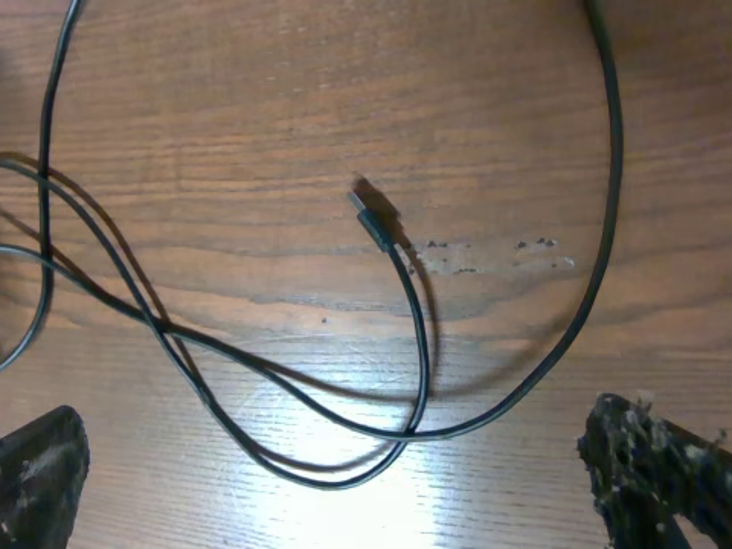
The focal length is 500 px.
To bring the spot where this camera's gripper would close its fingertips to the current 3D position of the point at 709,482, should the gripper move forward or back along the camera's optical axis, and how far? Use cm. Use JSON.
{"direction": "back", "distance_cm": 2.7}

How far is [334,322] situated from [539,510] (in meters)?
0.140

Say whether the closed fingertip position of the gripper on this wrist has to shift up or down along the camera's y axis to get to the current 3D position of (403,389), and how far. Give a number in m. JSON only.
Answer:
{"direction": "down", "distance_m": 0.026}

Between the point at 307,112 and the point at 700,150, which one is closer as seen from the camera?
the point at 700,150

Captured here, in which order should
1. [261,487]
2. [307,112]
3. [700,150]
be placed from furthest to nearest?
[261,487]
[307,112]
[700,150]

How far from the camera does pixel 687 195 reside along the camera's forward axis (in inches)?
9.01

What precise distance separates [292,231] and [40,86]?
18.9 centimetres

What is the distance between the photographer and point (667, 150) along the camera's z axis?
228 millimetres

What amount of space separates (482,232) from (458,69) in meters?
0.079

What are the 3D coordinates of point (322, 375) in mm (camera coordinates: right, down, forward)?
(-25, 56, 272)

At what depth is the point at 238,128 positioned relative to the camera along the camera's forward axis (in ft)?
0.874

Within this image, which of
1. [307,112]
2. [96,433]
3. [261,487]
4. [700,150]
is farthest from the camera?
[96,433]

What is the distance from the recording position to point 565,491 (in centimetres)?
25.3

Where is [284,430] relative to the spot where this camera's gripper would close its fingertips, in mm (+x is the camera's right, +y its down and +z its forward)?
(-39, 55, 186)

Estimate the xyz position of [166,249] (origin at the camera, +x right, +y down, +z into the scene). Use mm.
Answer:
(-118, -15, 283)

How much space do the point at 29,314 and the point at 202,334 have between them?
129mm

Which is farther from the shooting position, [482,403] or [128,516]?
[128,516]

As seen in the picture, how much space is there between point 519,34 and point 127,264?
24.7 cm

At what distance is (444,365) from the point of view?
0.258 metres

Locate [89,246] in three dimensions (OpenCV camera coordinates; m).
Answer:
(-0.173, -0.018, 0.294)

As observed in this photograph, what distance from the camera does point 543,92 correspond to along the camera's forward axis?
0.772ft

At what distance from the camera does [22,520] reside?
73 millimetres

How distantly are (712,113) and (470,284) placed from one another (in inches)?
4.92

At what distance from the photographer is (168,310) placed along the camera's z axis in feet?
0.943

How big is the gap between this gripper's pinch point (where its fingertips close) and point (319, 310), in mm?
175

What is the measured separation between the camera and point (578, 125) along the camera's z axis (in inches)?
9.22
